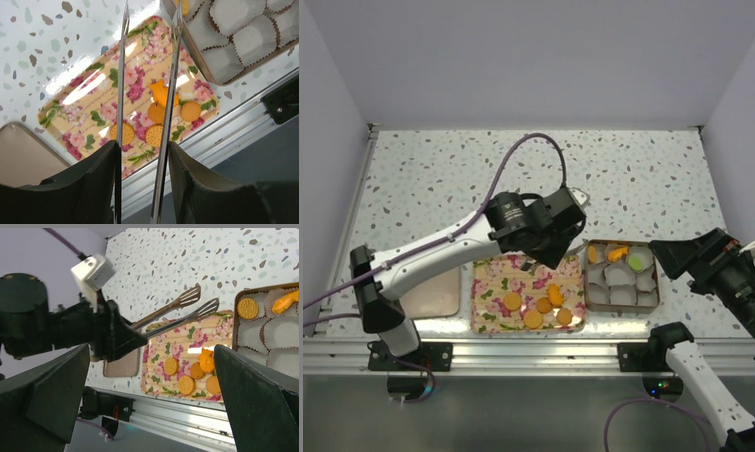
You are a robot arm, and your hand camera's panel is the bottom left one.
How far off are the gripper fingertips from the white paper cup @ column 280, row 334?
About 364mm from the white paper cup @ column 280, row 334.

